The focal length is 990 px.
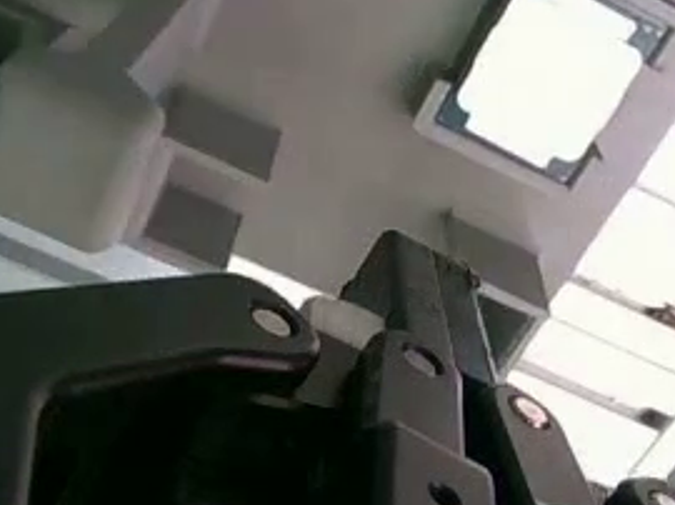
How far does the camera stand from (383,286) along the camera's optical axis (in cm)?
14.8

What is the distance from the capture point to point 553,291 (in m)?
0.340

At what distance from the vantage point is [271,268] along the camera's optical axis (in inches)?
13.43

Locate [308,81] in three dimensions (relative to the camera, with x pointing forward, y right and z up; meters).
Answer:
(0.311, -0.009, 0.052)

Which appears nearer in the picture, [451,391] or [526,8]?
[451,391]

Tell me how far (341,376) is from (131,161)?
75mm

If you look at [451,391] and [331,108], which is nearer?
[451,391]

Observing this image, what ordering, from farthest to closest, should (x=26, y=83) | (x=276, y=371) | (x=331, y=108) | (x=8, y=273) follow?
(x=8, y=273), (x=331, y=108), (x=26, y=83), (x=276, y=371)

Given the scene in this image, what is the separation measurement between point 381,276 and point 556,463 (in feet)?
0.154

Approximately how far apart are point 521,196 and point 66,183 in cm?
18.3

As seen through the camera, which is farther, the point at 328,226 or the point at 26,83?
the point at 328,226

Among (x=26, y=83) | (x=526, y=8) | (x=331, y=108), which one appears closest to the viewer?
(x=26, y=83)

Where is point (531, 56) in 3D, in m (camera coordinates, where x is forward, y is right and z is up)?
(0.289, 0.055, 0.056)

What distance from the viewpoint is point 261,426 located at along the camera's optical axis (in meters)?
0.108

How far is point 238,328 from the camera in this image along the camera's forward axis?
4.18 inches

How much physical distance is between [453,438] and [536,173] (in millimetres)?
212

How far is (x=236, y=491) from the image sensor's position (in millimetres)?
110

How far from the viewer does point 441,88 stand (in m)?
0.297

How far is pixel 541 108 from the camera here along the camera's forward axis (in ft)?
0.969

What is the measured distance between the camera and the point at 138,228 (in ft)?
0.960

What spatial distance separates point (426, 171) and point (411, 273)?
17.4 centimetres

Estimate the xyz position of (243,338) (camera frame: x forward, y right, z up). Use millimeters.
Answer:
(105, -10, -9)

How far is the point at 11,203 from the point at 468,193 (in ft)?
0.582
